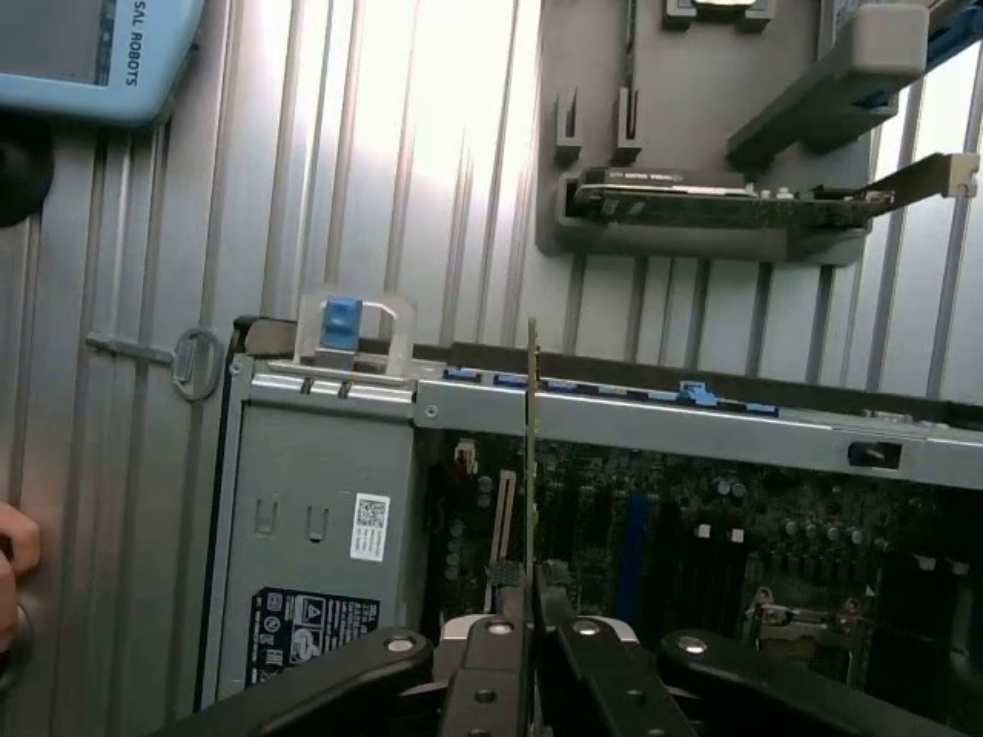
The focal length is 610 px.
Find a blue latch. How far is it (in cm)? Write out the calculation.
Location: (338, 323)
Edges: (338, 348), (343, 298)
Apparent span = sqrt((343 - 338)**2 + (348 - 298)**2) = 50 px
Actual span ~ 1.9 cm
Distance = focal length * actual span / apparent span = 610 * 1.9 / 50 = 23.2 cm
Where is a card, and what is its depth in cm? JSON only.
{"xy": [691, 206], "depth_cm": 32.2}
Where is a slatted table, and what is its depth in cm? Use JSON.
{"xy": [384, 154], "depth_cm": 38.5}
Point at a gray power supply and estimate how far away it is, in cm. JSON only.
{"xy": [315, 524], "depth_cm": 23.3}
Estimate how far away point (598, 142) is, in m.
0.374
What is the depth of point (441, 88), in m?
0.383
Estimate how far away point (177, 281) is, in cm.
39.1
